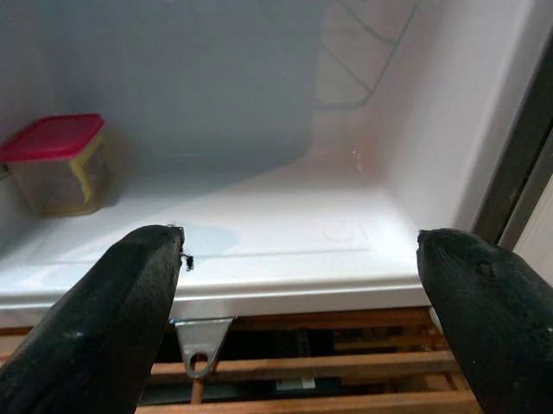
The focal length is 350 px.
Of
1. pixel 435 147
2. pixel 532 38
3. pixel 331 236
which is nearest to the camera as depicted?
pixel 532 38

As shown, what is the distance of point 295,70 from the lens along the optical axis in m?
0.364

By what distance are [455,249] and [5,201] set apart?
0.330 meters

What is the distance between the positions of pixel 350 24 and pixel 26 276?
343 mm

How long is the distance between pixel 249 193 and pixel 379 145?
0.135 meters

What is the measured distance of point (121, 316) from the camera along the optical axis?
0.205 feet

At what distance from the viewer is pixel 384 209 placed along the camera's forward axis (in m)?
0.310

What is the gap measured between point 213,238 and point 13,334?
151 millimetres

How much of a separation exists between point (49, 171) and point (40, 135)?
0.161 ft

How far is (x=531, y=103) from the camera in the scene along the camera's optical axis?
16.8 centimetres

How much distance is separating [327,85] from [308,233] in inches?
6.81

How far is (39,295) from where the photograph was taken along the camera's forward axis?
0.794 feet

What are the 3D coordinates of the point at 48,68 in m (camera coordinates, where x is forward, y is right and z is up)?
(0.337, -0.221, 0.134)

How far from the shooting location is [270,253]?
276 millimetres

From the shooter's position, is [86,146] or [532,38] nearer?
[532,38]

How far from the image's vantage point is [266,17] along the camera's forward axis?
33.4 centimetres

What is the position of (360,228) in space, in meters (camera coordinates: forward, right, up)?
(0.298, 0.072, -0.019)

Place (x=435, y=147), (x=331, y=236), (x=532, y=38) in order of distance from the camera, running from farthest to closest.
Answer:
(x=331, y=236), (x=435, y=147), (x=532, y=38)

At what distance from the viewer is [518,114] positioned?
0.175m

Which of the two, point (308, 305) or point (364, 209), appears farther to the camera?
point (364, 209)

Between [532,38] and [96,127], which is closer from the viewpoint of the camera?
[532,38]

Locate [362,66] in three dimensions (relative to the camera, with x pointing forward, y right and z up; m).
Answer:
(0.345, 0.086, 0.138)

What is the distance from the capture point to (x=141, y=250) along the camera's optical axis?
0.076m
